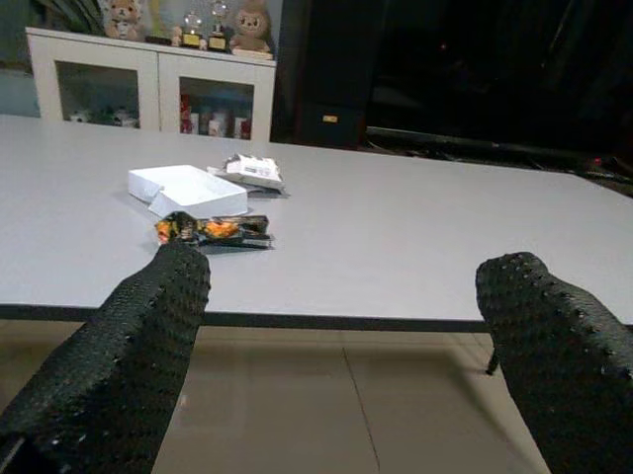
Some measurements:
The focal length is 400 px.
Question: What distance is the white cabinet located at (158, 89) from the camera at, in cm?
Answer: Around 121.5 cm.

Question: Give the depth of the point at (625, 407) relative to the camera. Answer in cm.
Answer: Approximately 5.8 cm.

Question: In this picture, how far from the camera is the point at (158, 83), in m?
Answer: I'd say 1.208 m.

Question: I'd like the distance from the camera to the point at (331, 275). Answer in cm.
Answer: The depth is 41.8 cm.

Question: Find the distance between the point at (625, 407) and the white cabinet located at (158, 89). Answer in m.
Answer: approx 1.357 m

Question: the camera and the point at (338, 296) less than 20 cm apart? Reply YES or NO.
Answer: NO.

